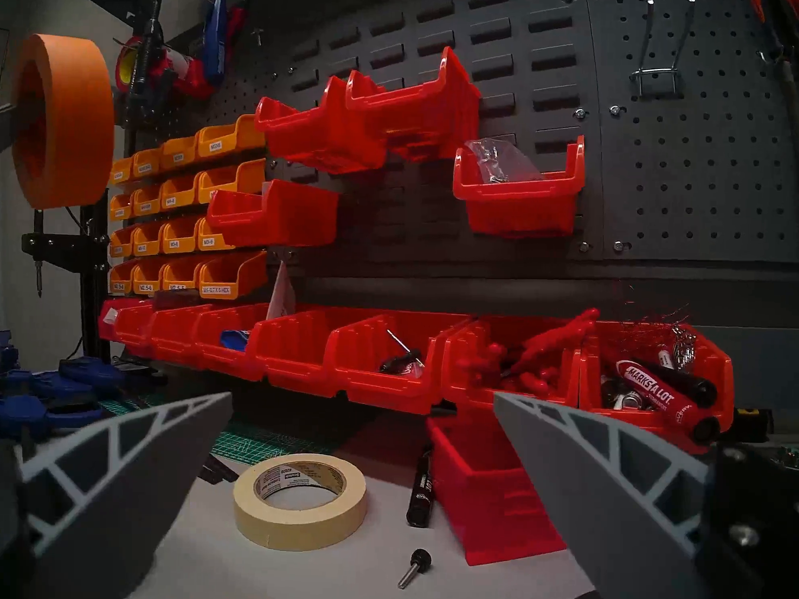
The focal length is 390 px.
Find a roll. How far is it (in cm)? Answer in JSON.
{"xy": [282, 530], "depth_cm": 27.7}
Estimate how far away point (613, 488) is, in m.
0.064
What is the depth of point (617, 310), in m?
0.412
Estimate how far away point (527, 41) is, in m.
0.435
